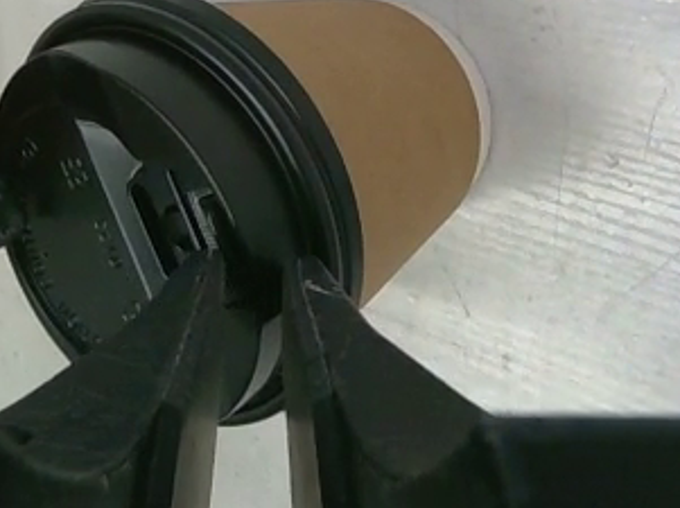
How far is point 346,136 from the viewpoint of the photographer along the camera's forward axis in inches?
6.32

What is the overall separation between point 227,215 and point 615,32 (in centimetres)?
11.0

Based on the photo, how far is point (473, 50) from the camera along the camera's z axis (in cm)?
22.4

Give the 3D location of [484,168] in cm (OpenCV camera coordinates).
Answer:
(3.7, -2.3, 23.5)

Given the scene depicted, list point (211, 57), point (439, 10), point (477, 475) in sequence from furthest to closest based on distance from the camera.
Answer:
point (439, 10) > point (211, 57) > point (477, 475)

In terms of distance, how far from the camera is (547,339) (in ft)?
0.799

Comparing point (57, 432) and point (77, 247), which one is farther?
point (77, 247)

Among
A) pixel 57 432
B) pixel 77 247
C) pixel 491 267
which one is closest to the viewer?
pixel 57 432

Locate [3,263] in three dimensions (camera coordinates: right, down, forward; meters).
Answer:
(-0.146, 0.004, 0.378)

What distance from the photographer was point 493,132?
229 mm

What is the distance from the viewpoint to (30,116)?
169 millimetres

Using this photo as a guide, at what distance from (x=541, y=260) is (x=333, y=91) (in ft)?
0.316

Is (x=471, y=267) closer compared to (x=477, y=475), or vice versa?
(x=477, y=475)

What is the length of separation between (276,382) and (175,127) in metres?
0.050

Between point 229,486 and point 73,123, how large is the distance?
0.697 ft

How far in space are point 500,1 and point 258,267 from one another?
0.350 ft

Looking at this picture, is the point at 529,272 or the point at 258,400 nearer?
the point at 258,400

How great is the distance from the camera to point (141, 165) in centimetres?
15.7

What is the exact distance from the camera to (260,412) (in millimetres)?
167

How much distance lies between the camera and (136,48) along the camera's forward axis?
0.152 m

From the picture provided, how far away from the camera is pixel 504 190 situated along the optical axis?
23.4 centimetres

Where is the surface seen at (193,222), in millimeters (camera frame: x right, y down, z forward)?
(-25, -6, 152)
